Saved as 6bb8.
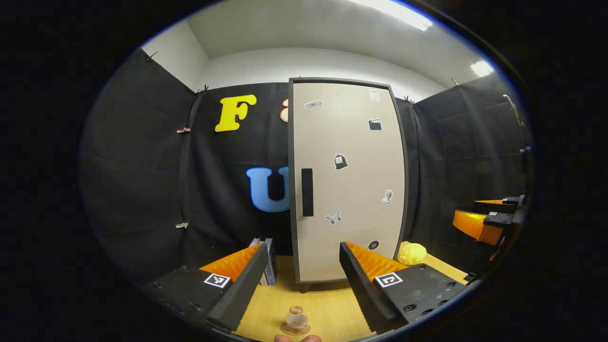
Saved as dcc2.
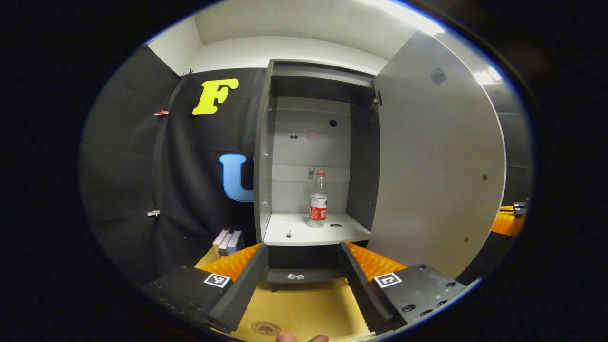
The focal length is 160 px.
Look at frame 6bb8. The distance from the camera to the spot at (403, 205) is 398 millimeters.
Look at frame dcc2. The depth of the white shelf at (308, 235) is 448 millimeters.
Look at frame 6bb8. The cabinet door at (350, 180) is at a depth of 413 millimeters.
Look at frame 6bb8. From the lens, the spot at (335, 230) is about 413 millimeters away.
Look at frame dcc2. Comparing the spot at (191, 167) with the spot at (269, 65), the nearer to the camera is the spot at (269, 65).
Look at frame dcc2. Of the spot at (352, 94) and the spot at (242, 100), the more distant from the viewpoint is the spot at (242, 100).
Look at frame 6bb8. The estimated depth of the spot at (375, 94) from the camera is 417 millimeters.
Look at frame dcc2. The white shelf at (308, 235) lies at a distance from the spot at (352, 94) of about 625 millimeters.
